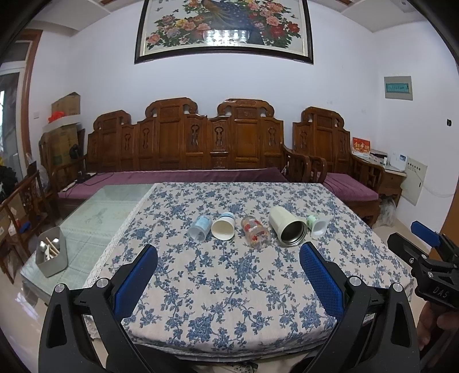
Q: Give the depth of the white paper cup near (223, 225) relative to the camera. Give it in m.
A: 0.526 m or so.
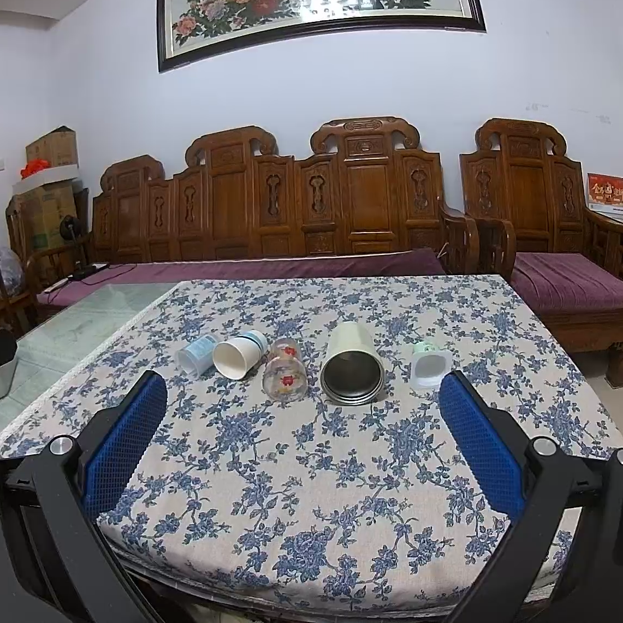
Q: Give the depth of the cup near (236, 355) relative to the camera. Give it in m.
A: 0.537 m or so.
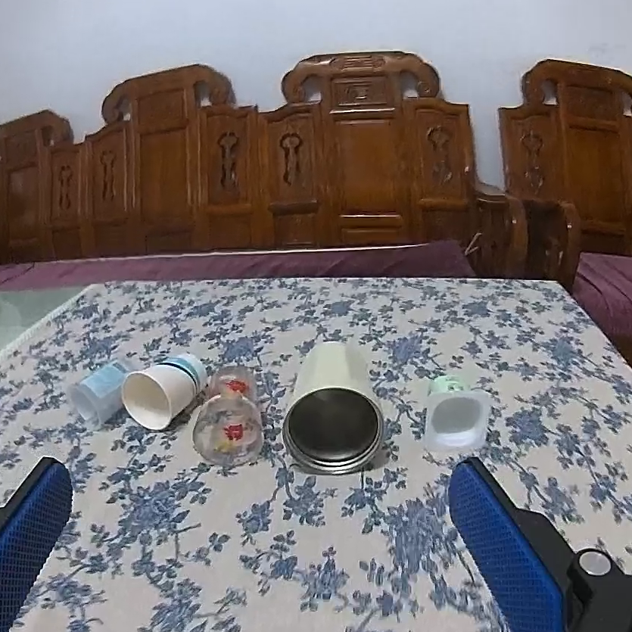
Q: Give the depth of the cup near (155, 392) relative to the camera. Give it in m.
A: 0.491 m or so.
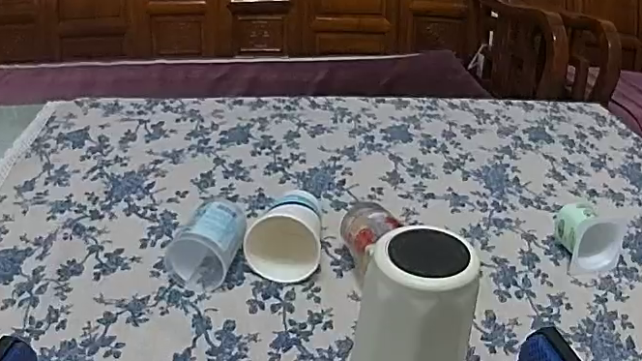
Q: Give the depth of the white paper cup near (283, 239) relative to the camera. Give it in m.
A: 0.543 m or so.
